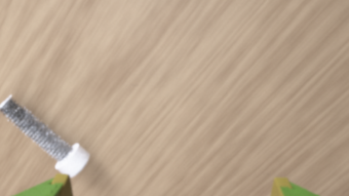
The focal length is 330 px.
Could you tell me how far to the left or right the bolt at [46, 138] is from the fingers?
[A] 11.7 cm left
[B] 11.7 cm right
A
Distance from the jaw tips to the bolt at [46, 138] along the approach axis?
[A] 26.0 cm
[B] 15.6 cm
B
